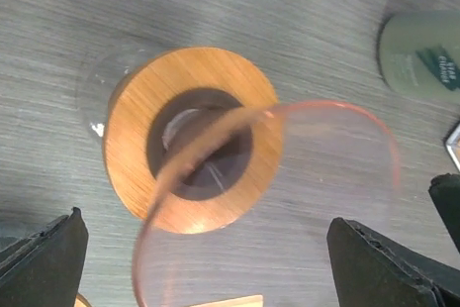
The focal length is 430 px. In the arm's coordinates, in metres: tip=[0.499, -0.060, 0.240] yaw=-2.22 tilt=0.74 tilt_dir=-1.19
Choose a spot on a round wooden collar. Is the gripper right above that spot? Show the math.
Round wooden collar: at (193, 67)
Spot straight below the gripper: (147, 173)
Error right in the image ≈ 0.024 m
Error up in the image ≈ 0.052 m
Image right, in the arm's axes = (cos(yaw), sin(yaw)) = (cos(-2.22), sin(-2.22)) = (-0.605, -0.797)
Image up, in the arm's axes = (-sin(yaw), cos(yaw)) = (0.797, -0.605)
Move = error right × image right + error up × image up = 0.024 × (-0.605, -0.797) + 0.052 × (0.797, -0.605) = (0.027, -0.051) m
Goal = tip + move = (0.499, -0.060) + (0.027, -0.051) = (0.526, -0.111) m
Distance to move = √(0.027² + (-0.051)²) = 0.058 m
Lined up (within 0.02 m)? 0.058 ≥ 0.02, so no
